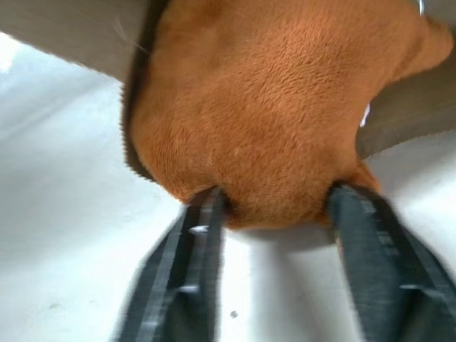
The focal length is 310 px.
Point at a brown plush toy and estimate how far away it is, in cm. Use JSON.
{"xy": [259, 105], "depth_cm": 9.0}
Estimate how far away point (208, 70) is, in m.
0.097
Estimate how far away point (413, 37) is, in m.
0.101
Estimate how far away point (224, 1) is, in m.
0.098
